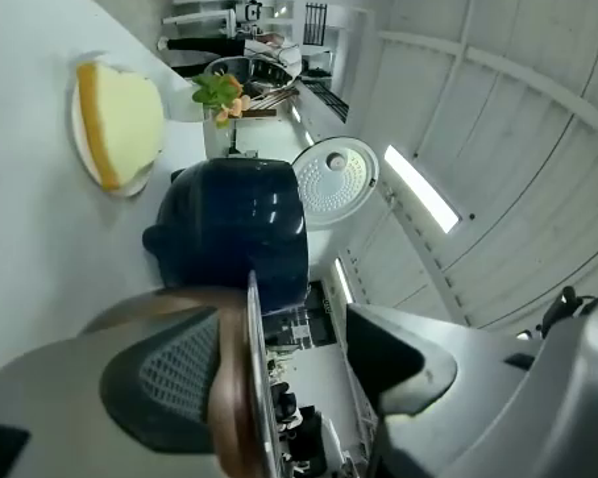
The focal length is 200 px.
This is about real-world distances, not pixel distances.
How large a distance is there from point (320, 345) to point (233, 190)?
5.54 m

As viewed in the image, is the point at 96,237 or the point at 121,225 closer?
the point at 96,237

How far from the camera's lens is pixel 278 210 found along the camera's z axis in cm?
23.3

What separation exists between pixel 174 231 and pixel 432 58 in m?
2.82

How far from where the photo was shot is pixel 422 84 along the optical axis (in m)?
1.74

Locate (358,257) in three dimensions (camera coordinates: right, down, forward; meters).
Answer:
(1.221, 0.388, 4.051)

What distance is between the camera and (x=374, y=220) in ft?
10.91

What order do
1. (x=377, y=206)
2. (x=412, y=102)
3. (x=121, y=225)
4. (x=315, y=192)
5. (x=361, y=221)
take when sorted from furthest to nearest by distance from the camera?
(x=361, y=221) → (x=377, y=206) → (x=412, y=102) → (x=315, y=192) → (x=121, y=225)

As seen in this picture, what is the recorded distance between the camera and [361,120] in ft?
9.98

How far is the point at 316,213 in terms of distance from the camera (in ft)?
1.86

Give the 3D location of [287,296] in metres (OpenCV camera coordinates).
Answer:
(-0.014, 0.077, 0.261)

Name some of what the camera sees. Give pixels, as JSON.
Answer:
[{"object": "yellow wedge", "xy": [123, 121]}]

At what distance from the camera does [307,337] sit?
504.4cm

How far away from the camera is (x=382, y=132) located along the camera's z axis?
2.68 m

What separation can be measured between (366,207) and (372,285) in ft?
4.74

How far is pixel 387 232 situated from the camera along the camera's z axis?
302.0 centimetres

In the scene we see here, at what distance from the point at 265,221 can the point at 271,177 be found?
2.42 inches

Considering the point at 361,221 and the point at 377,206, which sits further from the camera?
the point at 361,221
